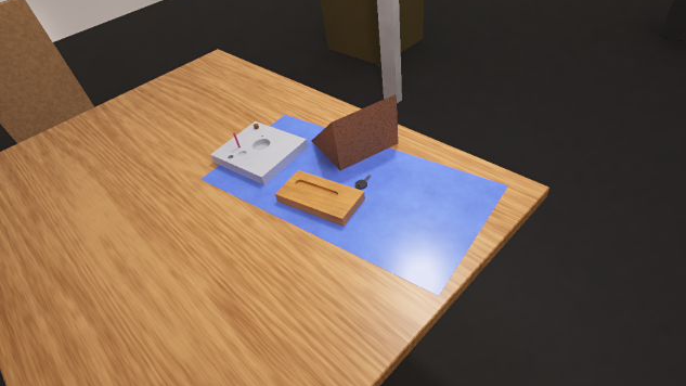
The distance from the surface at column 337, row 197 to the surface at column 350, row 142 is 13.7 cm.
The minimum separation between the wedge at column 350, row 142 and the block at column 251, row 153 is 1.8 cm.
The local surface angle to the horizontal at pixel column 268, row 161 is 0°.
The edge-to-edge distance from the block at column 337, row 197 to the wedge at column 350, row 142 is 5.5 cm.
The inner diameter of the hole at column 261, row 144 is 4.5 cm.
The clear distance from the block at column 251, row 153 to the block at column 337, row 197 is 5.6 cm.
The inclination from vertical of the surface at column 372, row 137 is 0°.
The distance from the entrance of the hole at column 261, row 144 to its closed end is 1.4 cm.
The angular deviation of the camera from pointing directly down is 48°.
